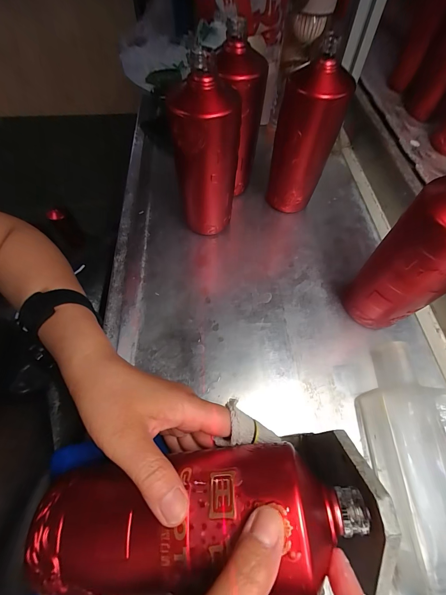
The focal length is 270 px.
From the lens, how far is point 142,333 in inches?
13.68

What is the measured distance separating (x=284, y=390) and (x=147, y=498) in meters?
0.20

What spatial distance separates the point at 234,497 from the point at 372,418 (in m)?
0.20

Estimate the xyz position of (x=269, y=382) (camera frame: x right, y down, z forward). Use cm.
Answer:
(5.5, 10.1, 32.4)

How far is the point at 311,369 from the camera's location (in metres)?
0.34

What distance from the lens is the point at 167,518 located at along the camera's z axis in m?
0.15

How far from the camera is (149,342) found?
13.48 inches

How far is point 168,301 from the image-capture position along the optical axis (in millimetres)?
371

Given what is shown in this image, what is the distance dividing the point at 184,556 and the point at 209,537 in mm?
17

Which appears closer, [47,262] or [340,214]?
[47,262]

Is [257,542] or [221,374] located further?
[221,374]

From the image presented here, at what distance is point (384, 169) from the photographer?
1.759ft

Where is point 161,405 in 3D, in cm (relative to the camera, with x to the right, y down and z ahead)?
(-4.3, 7.5, 19.0)

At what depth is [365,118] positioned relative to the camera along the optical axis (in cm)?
56.2

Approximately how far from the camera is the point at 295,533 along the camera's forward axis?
0.14 metres

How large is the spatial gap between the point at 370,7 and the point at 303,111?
32.8cm

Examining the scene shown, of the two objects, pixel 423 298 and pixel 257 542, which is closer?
pixel 257 542

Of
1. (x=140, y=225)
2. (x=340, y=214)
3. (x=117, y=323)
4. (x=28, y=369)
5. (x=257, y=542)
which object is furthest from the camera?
(x=340, y=214)

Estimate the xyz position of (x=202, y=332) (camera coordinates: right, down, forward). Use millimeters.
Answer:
(-27, 45, 347)

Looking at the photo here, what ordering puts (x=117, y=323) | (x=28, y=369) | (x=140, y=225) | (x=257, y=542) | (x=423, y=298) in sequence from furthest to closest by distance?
(x=140, y=225) > (x=117, y=323) > (x=423, y=298) > (x=28, y=369) > (x=257, y=542)

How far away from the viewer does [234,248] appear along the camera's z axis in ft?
1.39

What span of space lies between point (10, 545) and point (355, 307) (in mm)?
423

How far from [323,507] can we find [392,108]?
0.81 metres
